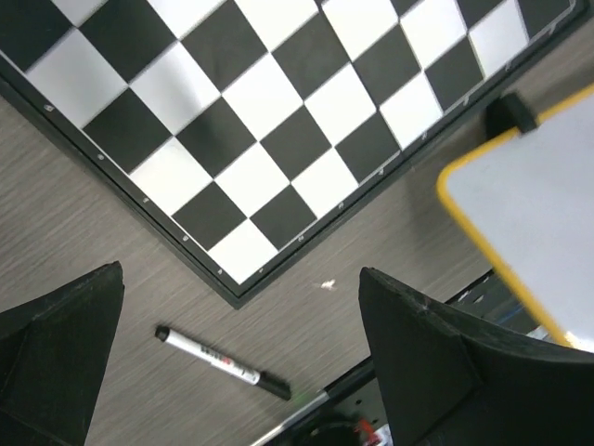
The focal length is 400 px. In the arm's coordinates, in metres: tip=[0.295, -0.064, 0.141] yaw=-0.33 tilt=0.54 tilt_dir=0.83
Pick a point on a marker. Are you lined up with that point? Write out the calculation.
Marker: at (272, 385)
Spot straight below the gripper: (199, 186)
Error right in the image ≈ 0.057 m
Error up in the image ≈ -0.185 m
Image right, in the arm's axes = (cos(yaw), sin(yaw)) = (cos(-0.33), sin(-0.33)) = (0.946, -0.324)
Image up, in the arm's axes = (-sin(yaw), cos(yaw)) = (0.324, 0.946)
Move = error right × image right + error up × image up = 0.057 × (0.946, -0.324) + (-0.185) × (0.324, 0.946) = (-0.006, -0.193) m
New position = tip + move = (0.295, -0.064) + (-0.006, -0.193) = (0.289, -0.257) m
Length of the move = √((-0.006)² + (-0.193)²) = 0.193 m
Lined up (within 0.02 m)? 0.193 ≥ 0.02, so no
